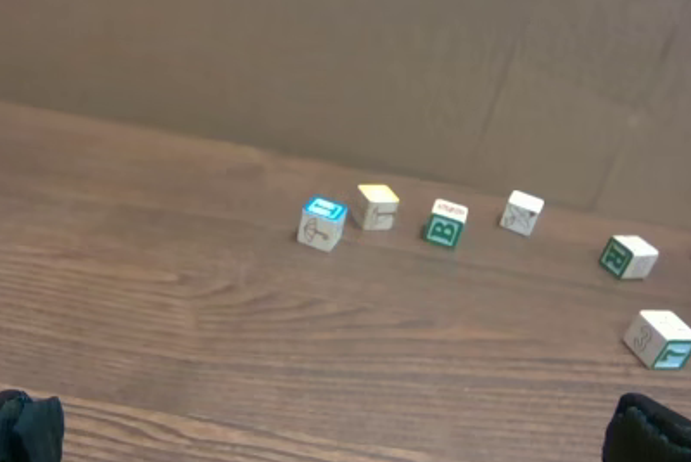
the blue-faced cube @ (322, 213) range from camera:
45.3 centimeters
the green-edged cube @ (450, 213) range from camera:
49.5 centimeters
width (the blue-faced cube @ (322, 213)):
3.5 centimeters
